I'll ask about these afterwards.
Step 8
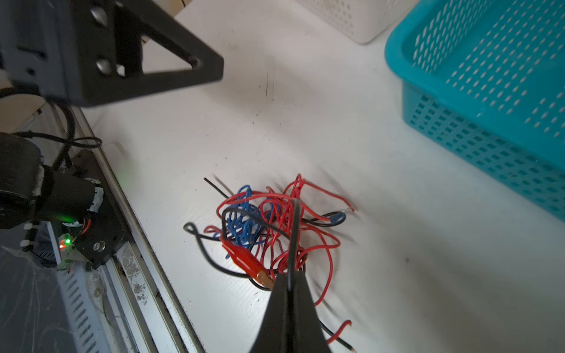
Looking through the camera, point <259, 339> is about 61 millimetres away.
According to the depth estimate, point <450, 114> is 173 millimetres from the camera.
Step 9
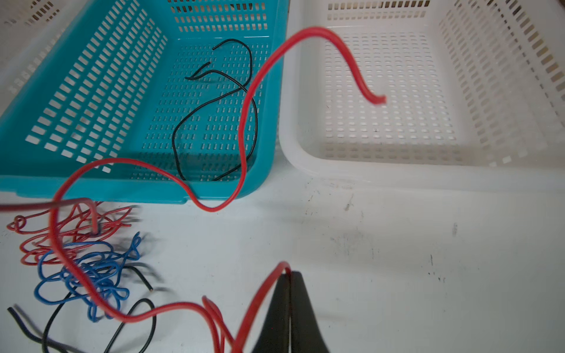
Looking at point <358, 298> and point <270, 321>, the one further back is point <358, 298>.
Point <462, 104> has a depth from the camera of 267 millimetres.
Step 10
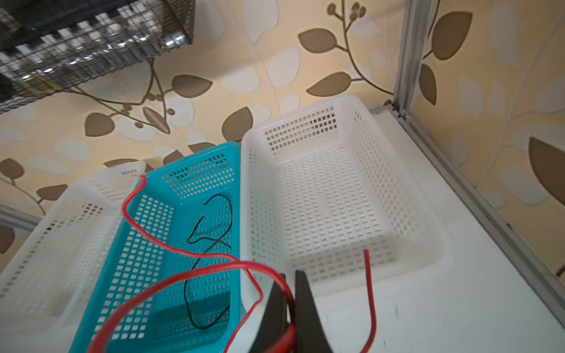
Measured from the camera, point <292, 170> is 493 millimetres away.
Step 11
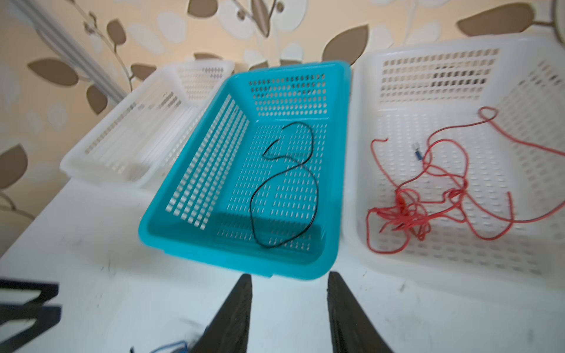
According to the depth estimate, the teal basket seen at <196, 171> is 343 millimetres from the camera.
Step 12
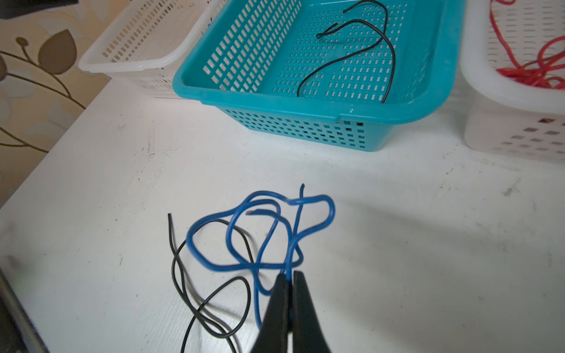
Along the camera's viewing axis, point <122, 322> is 235 millimetres out.
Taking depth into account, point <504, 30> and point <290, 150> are 297 millimetres apart.
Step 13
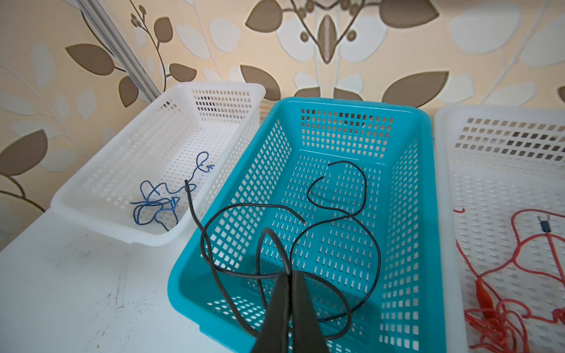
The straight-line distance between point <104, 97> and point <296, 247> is 666 millimetres.
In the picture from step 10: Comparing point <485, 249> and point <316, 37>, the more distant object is point <316, 37>.
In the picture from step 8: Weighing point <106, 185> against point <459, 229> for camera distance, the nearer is point <459, 229>.
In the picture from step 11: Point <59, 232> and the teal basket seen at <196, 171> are 408 millimetres apart.
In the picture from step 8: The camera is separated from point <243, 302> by 222 millimetres.
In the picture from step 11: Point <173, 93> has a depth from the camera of 600 millimetres.
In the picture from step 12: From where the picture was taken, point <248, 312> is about 185 millimetres away.
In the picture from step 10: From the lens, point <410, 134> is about 441 millimetres away.
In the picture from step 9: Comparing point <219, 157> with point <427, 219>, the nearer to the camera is point <427, 219>.
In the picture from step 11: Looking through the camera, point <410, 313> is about 236 millimetres away.
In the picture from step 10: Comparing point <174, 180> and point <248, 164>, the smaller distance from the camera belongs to point <248, 164>.
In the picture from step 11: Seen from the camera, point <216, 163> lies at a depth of 383 millimetres.
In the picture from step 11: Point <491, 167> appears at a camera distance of 294 millimetres.
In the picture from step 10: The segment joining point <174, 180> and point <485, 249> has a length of 612 millimetres.
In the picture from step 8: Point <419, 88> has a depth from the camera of 160 millimetres.
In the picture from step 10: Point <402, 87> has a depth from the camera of 461 millimetres.
